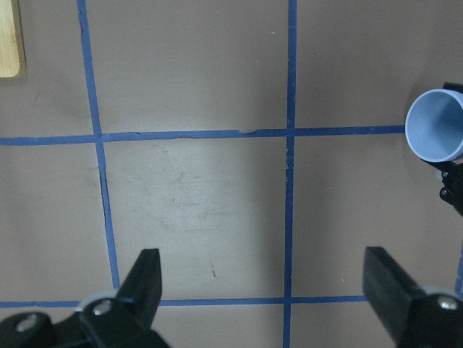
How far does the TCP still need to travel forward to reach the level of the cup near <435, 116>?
Around 25.0 centimeters.
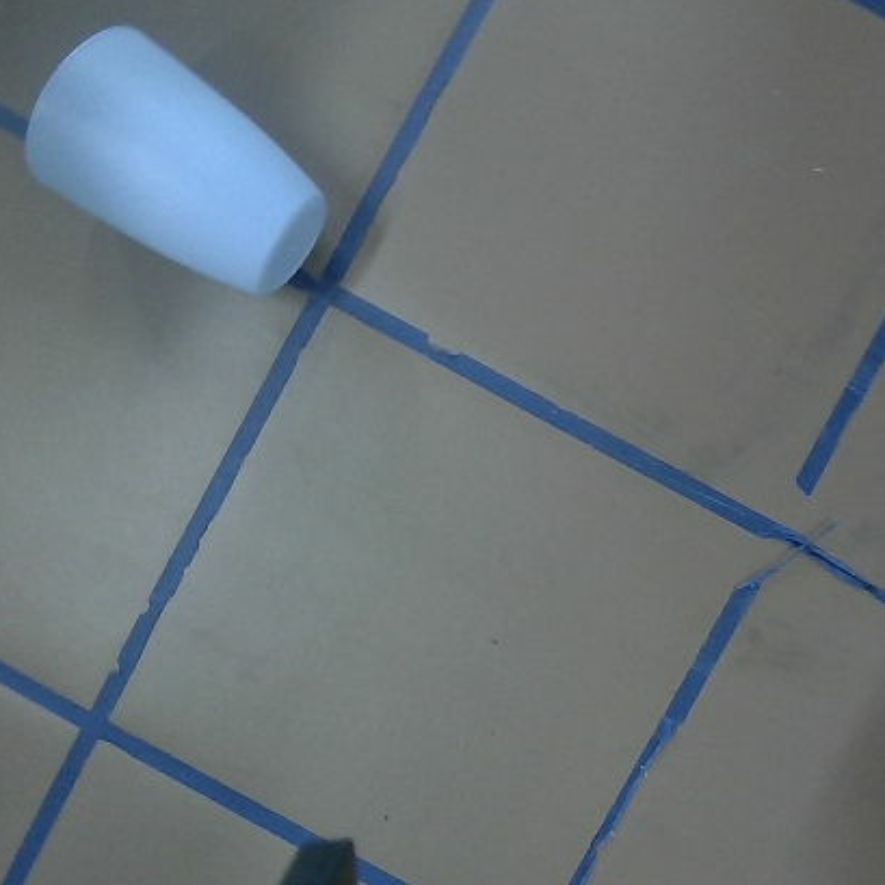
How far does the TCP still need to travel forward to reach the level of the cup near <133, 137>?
Around 26.4 centimeters.
